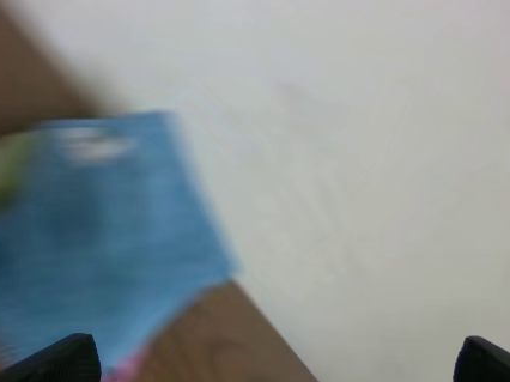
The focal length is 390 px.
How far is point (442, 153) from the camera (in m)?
0.378
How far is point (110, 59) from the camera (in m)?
0.316
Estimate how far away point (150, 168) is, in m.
0.233
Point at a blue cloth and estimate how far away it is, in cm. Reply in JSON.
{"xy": [98, 255], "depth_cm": 19.5}
